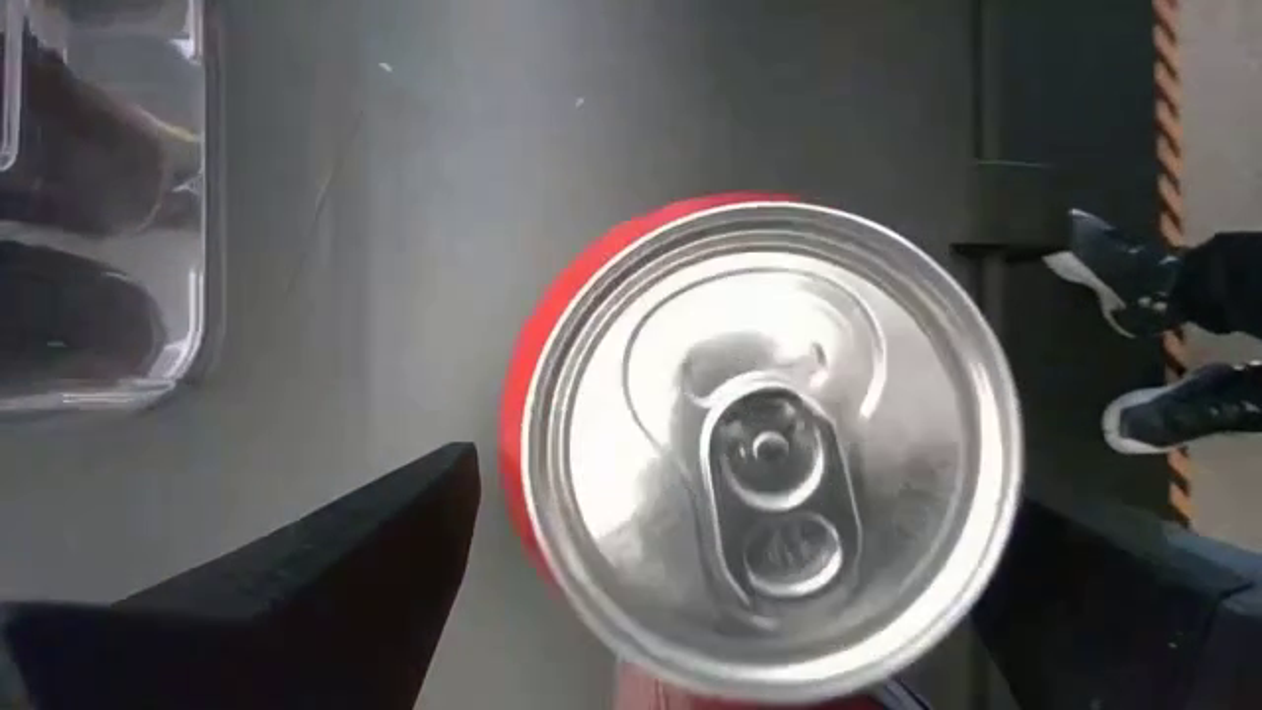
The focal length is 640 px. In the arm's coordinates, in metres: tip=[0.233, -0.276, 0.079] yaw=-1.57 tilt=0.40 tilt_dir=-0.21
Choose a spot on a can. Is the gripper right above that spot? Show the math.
Can: pixel (760, 413)
Spot straight below the gripper: (695, 473)
Gap right in the image ≈ 0.000 m
Gap up in the image ≈ 0.011 m
Image right, in the arm's axes = (cos(yaw), sin(yaw)) = (cos(-1.57), sin(-1.57)) = (0.001, -1.000)
Image up, in the arm's axes = (-sin(yaw), cos(yaw)) = (1.000, 0.001)
Move = gap right * image right + gap up * image up = 0.000 * (0.001, -1.000) + 0.011 * (1.000, 0.001) = (0.011, 0.000) m
Target = tip + move = (0.233, -0.276) + (0.011, 0.000) = (0.244, -0.276) m
Length of the move = sqrt(0.011^2 + 0.000^2) = 0.011 m
Lined up (within 0.02 m)? 0.011 < 0.02, so yes
